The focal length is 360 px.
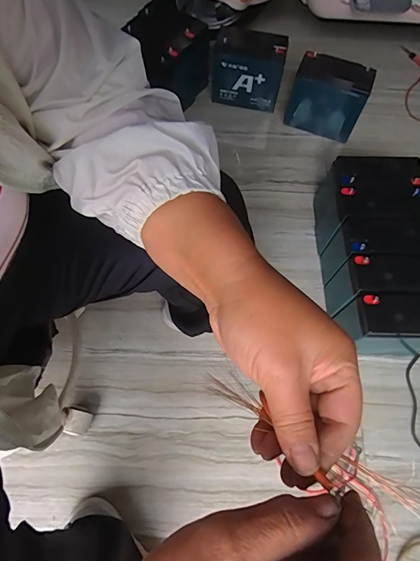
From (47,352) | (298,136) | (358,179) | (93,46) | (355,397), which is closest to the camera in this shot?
(355,397)

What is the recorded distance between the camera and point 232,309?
0.678ft

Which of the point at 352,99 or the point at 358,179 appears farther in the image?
the point at 352,99

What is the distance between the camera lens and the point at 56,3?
0.23 metres

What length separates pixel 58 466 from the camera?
66.7 cm

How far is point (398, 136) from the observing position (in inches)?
40.80

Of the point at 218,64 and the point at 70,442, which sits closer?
the point at 70,442

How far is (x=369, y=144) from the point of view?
1.04m

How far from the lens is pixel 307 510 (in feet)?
0.56

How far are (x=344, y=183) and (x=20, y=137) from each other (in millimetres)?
642

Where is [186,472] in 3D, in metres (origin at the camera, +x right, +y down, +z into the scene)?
(-0.043, 0.353, 0.661)

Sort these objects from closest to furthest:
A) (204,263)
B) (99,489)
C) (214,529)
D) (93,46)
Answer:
(214,529), (204,263), (93,46), (99,489)

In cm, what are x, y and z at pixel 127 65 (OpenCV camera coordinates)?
(-6.2, -16.1, 27.0)

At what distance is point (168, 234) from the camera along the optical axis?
0.25 m

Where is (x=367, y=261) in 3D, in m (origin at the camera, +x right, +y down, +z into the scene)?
(0.290, -0.035, 0.661)

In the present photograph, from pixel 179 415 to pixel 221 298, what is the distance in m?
0.55

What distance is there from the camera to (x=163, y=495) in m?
0.65

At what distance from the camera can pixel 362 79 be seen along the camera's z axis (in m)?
0.85

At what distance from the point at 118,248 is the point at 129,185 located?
0.422 ft

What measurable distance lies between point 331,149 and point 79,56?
0.86 metres

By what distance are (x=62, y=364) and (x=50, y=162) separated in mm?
530

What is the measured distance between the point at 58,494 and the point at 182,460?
8.92 inches
